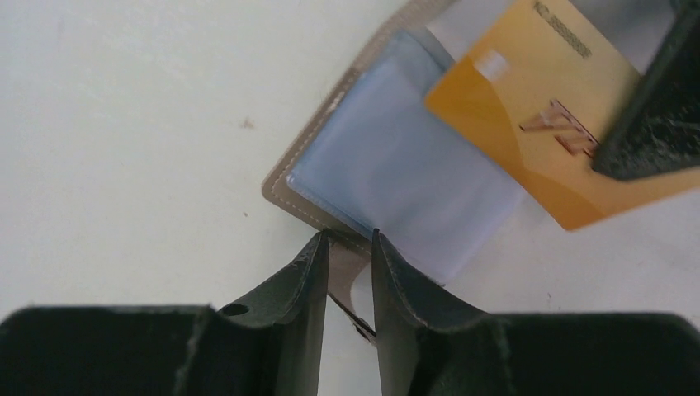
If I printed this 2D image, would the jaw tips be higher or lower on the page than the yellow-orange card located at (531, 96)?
Lower
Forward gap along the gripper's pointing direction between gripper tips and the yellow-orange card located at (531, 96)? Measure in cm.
2.2 cm
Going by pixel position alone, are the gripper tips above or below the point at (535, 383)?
Above
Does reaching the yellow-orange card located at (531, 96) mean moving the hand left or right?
Right
